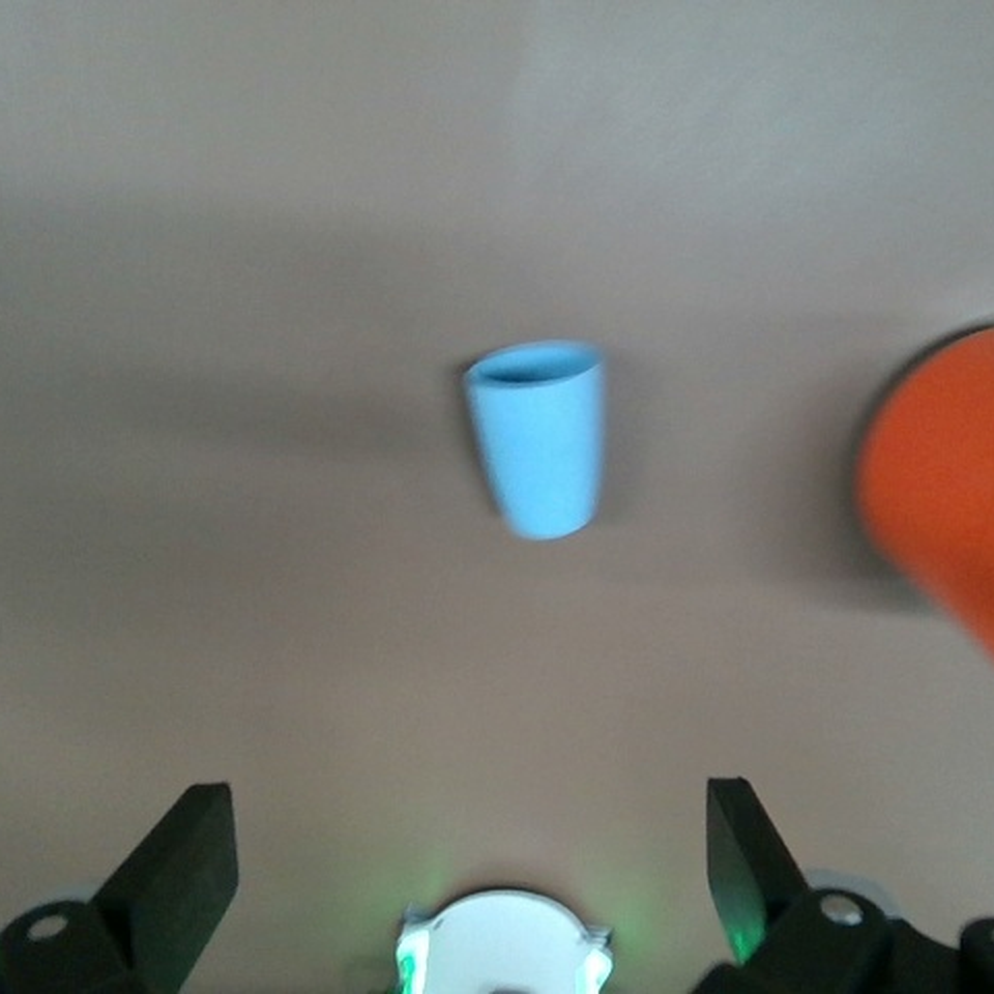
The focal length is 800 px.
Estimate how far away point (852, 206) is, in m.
0.472
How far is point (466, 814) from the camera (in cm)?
66.3
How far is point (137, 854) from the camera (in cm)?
12.2
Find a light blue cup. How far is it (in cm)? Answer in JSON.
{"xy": [535, 394], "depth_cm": 45.1}
